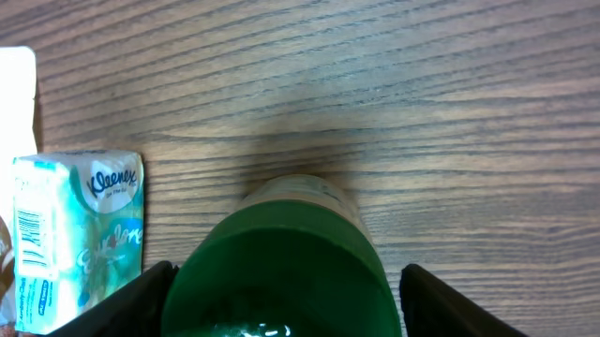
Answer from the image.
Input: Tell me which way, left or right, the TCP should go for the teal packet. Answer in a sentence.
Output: It's left for the teal packet.
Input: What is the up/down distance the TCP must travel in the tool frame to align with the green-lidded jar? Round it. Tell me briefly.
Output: Should be 0.02 metres up.
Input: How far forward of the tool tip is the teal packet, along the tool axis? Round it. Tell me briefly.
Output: 0.03 metres in the pointing direction.
